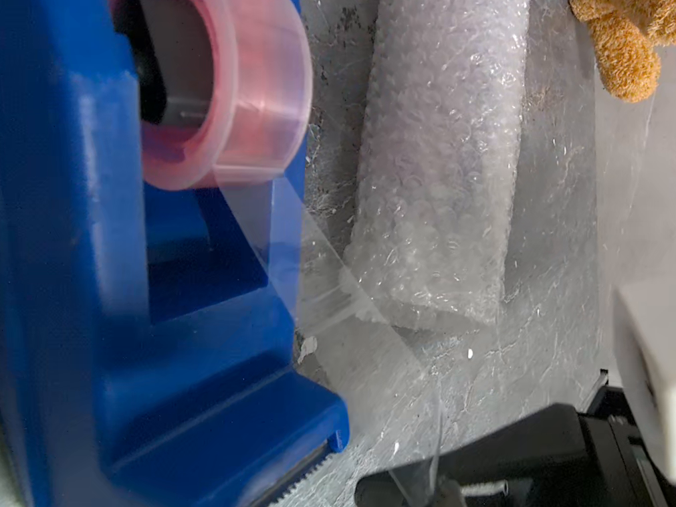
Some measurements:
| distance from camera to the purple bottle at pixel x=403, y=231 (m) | no purple bottle in view |
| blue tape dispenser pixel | x=69, y=225 |
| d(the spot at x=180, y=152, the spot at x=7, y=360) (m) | 0.058 |
